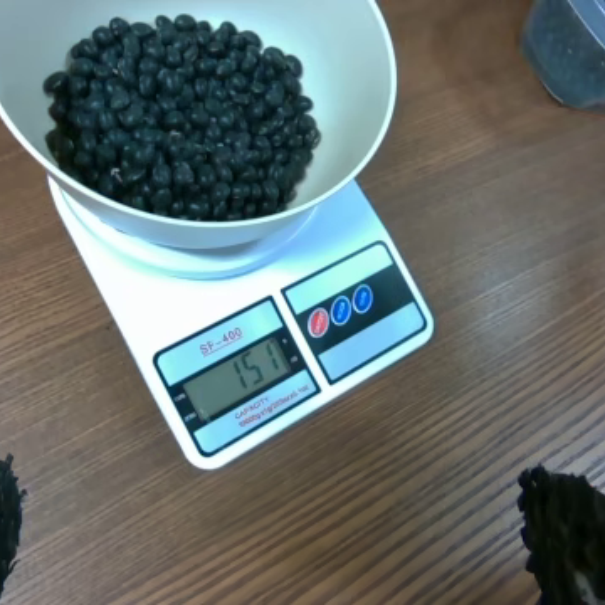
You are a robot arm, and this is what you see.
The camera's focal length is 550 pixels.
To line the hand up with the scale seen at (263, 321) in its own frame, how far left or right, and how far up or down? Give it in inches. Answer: The sideways and vertical offset from the gripper's axis to the scale seen at (263, 321) is 0.4 inches to the left and 2.3 inches down.
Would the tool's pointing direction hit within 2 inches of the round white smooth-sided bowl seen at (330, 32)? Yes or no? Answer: no
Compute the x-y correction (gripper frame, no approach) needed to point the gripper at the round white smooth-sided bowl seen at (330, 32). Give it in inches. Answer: Move the gripper 0.9 inches to the right and 2.9 inches up.
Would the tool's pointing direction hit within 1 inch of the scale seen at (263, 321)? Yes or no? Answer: no
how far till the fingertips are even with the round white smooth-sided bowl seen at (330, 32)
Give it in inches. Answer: That'd be 9.1 inches.
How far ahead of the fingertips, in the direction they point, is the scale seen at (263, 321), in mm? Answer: Approx. 172 millimeters.
